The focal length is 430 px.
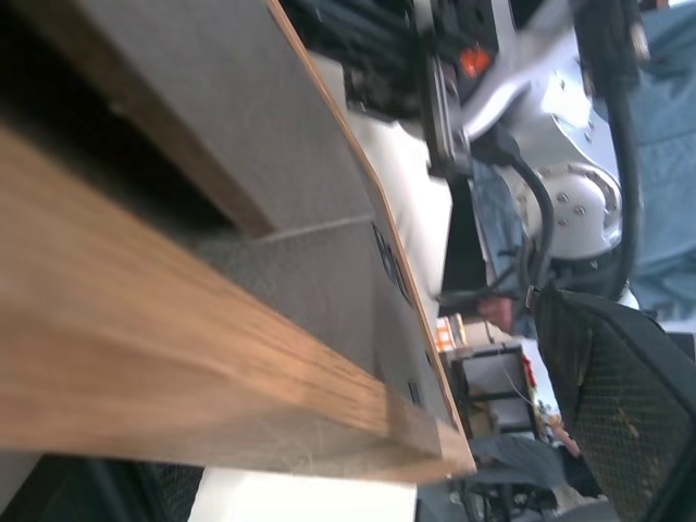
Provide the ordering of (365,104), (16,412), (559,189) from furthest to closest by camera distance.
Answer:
(559,189), (365,104), (16,412)

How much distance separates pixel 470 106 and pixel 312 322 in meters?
0.121

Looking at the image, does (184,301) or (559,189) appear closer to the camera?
(184,301)

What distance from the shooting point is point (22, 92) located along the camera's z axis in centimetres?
4.7

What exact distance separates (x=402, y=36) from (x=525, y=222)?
0.141 m

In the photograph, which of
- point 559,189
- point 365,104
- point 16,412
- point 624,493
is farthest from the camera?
point 559,189

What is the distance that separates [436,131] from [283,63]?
52 millimetres

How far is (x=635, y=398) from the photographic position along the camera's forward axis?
6.4 cm

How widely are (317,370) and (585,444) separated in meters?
0.053

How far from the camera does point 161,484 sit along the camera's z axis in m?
0.067

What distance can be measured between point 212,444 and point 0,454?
0.084 ft

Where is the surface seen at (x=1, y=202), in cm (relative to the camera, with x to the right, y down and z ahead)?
(-2.8, -0.5, 3.5)

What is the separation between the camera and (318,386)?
6.1 cm

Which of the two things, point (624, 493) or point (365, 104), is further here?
point (365, 104)

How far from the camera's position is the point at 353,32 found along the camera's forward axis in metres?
0.139

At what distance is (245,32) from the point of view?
0.299ft

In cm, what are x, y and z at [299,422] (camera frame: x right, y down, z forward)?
(-0.7, 2.4, 6.4)

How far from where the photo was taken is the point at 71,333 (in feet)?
0.115

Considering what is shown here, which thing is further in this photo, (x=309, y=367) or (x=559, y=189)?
(x=559, y=189)

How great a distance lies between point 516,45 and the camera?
0.475 ft

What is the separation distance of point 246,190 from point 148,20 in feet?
0.081

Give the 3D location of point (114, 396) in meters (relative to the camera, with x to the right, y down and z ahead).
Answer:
(-0.025, 0.015, 0.046)

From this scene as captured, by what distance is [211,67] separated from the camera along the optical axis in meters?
0.067
